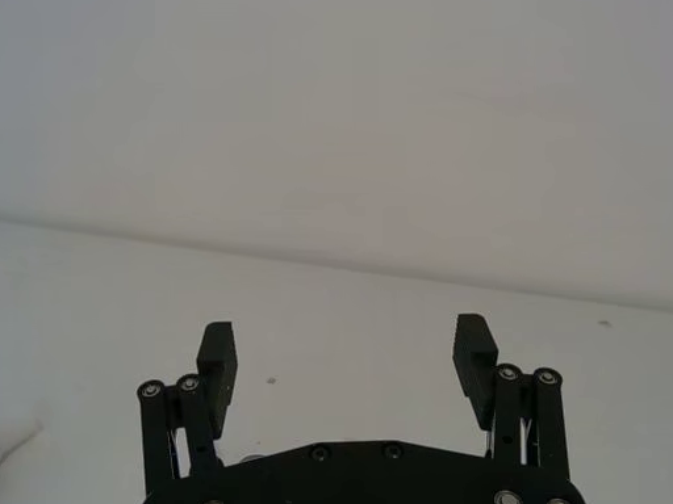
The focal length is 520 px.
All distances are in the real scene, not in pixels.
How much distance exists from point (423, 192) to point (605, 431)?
0.792 ft

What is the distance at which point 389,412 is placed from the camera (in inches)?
13.51

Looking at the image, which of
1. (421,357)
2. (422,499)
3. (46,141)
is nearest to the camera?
(422,499)

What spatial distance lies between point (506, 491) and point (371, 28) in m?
0.385

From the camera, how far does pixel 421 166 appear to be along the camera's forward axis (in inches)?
18.28

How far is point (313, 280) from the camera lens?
1.566 ft

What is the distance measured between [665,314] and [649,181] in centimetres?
12.3

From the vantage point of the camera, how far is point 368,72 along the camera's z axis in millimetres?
433

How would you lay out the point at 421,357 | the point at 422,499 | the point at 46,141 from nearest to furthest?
1. the point at 422,499
2. the point at 421,357
3. the point at 46,141

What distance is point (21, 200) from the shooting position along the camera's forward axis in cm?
55.8

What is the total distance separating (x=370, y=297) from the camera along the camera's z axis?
458 millimetres

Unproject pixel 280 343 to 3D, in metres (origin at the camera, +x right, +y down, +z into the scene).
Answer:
(-0.043, 0.071, 0.398)

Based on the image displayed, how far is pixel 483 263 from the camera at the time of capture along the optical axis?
501mm

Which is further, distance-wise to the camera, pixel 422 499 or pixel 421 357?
pixel 421 357

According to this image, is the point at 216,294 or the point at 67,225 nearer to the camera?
the point at 216,294

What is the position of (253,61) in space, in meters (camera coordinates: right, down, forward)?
(-0.071, -0.163, 0.444)

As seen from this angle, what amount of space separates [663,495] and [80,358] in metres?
0.393

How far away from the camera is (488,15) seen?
0.398 meters

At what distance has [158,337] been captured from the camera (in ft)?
1.297

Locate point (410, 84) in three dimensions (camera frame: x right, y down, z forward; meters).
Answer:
(0.061, -0.138, 0.432)

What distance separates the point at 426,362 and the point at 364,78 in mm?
238

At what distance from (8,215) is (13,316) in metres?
0.214
